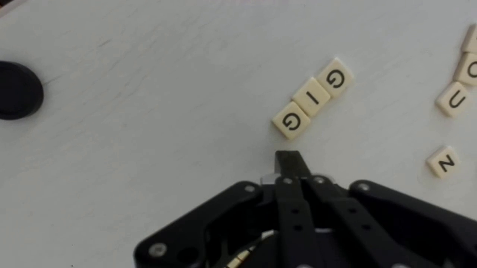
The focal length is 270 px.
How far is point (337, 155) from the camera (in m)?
0.19
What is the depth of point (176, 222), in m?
0.10
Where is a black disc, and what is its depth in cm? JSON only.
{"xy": [18, 90], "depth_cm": 14.7}
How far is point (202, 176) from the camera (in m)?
0.18
